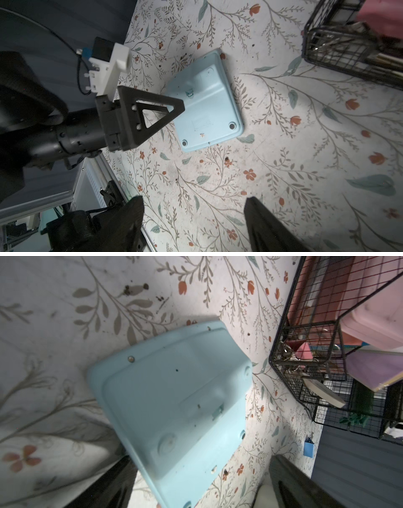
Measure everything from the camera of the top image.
Compute the depth of the calculator at pixel [207, 104] in camera coordinates. Give it in inches. Say it as you would aloud.
Nine inches
Figure out whether the calculator at pixel [207, 104] lies left or right of the hand.
Right
